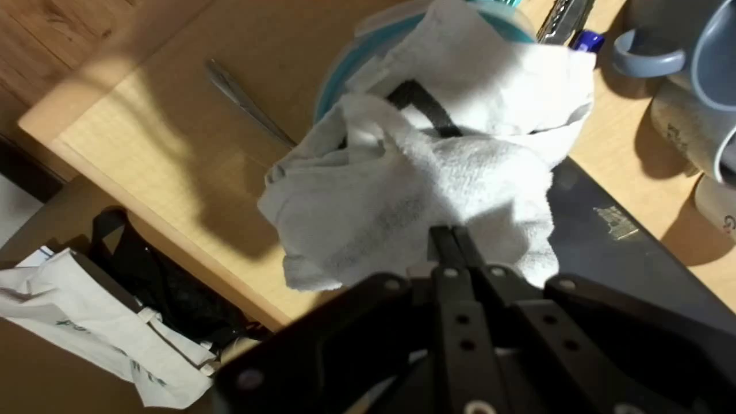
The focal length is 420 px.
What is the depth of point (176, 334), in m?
0.843
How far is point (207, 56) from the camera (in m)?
0.321
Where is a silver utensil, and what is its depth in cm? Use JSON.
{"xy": [248, 103], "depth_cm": 34.2}
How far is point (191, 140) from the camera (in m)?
0.363
